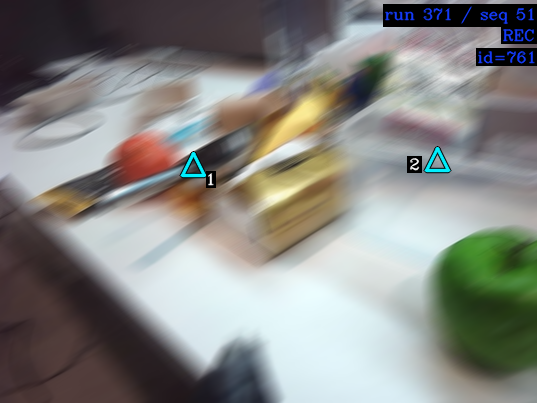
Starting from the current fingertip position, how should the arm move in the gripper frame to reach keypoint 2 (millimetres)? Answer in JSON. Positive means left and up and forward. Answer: {"left_mm": -123, "up_mm": 2, "forward_mm": 169}
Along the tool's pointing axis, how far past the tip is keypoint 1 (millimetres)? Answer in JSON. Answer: {"estimate_mm": 307}
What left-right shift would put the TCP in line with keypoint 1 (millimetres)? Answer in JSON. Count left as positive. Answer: {"left_mm": 75}
